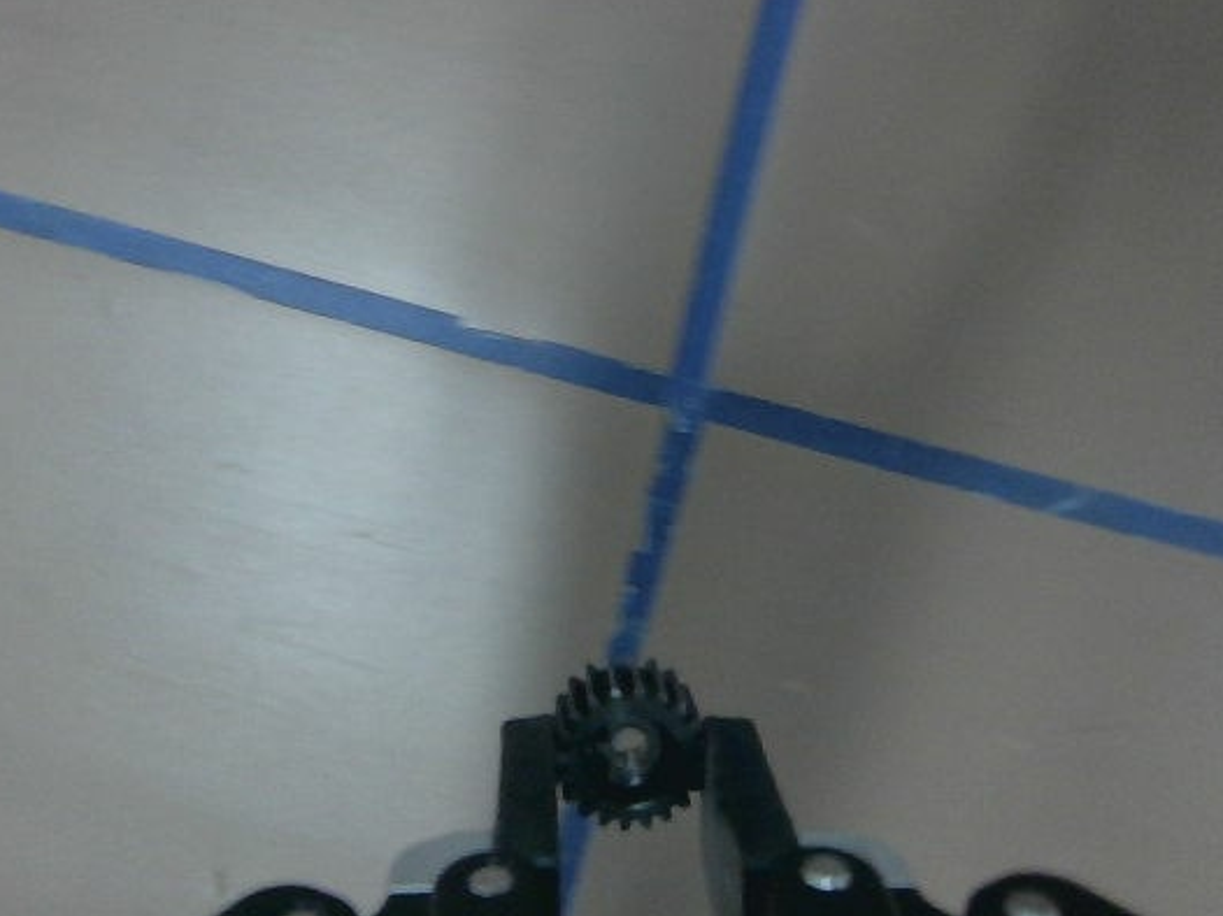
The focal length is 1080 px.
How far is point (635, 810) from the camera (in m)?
0.151
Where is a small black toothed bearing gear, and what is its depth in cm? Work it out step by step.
Location: (626, 719)
Opposite edges: (628, 666), (628, 826)
Span in pixels = 826 - 666 = 160 px
Real span ≈ 2.2 cm
Depth = focal length * real span / span in pixels = 1080 * 2.2 / 160 = 14.8 cm
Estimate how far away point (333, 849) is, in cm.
33.2
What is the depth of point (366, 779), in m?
0.325
